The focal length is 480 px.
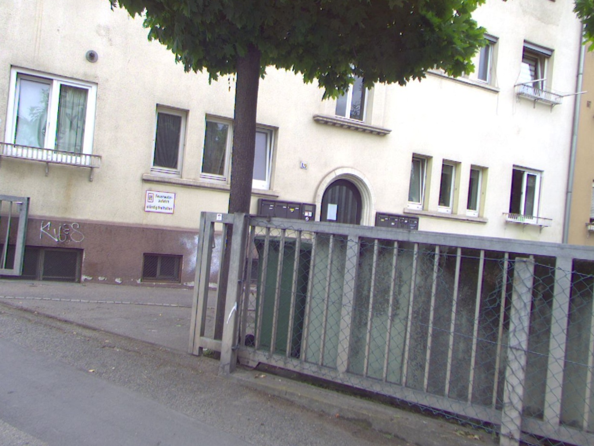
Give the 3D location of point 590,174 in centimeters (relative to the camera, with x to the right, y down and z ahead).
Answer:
(775, -124, 1318)

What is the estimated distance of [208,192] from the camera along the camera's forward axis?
8.28m

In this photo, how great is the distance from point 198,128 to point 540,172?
8.90 meters

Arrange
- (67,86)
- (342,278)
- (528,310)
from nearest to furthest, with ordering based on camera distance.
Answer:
1. (528,310)
2. (342,278)
3. (67,86)

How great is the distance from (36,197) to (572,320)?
6.93 meters

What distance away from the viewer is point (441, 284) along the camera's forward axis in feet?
10.8

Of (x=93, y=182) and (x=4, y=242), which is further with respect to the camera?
(x=93, y=182)

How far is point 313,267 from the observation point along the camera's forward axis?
145 inches

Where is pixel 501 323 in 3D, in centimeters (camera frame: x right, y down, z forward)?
(128, 60, 309)

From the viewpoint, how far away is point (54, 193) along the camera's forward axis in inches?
280

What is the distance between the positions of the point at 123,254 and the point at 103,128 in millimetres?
1959

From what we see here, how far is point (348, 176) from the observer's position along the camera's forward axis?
961cm

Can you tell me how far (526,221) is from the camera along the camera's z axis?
12.0 m

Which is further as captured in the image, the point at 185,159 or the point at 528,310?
the point at 185,159

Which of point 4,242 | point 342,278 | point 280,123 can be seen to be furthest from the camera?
point 280,123

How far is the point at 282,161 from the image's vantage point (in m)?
8.93

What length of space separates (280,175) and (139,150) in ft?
8.53

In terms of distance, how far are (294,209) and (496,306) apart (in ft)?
19.5

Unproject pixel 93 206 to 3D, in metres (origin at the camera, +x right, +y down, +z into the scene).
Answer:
(-3.21, -0.24, 7.40)

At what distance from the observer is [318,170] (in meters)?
9.30

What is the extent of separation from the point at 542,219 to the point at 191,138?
29.7 ft

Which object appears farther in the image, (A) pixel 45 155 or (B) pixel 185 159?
(B) pixel 185 159

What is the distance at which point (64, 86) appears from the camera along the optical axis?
285 inches
